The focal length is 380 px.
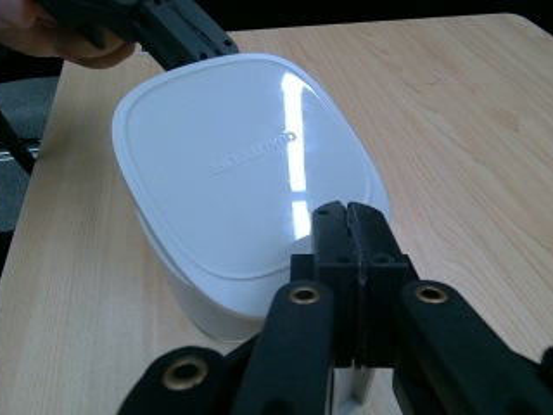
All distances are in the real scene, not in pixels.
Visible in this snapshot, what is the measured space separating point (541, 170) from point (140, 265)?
32.8cm

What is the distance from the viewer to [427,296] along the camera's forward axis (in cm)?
7.0

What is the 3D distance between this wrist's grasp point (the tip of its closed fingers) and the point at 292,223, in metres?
0.016

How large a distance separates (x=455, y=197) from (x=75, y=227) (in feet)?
0.917

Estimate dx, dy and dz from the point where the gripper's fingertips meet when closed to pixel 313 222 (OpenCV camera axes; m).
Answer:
(-0.009, -0.002, -0.010)

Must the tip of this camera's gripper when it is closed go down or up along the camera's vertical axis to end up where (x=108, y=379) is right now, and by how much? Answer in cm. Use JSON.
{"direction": "down", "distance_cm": 8.4}

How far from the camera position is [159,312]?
0.229 meters

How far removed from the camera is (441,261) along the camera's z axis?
0.808ft

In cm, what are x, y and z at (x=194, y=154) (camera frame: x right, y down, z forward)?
(-2.8, -1.8, 13.5)

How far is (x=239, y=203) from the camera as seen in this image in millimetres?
115

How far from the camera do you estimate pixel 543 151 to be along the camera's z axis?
31.9 centimetres

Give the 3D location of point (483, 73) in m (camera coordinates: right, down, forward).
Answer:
(0.237, -0.154, 0.408)

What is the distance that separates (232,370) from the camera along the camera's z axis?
0.202ft

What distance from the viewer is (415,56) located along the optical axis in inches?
17.01

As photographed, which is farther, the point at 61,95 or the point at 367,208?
the point at 61,95

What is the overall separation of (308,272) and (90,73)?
1.312 feet

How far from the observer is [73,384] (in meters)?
0.204

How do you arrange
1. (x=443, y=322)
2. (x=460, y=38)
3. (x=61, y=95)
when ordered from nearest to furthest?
(x=443, y=322) < (x=61, y=95) < (x=460, y=38)

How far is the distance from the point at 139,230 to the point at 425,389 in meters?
0.237

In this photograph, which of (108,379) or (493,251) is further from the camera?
(493,251)

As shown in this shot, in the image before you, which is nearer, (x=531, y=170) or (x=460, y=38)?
(x=531, y=170)

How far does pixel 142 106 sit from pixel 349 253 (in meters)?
0.094

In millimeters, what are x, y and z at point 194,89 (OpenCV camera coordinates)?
(-30, -44, 141)

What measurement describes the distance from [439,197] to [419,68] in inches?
7.93

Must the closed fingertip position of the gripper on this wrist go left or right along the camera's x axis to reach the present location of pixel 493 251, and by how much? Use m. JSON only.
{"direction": "right", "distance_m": 0.133}

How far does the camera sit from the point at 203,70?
14.3 centimetres

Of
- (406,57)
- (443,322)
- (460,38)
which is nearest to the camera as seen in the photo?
(443,322)
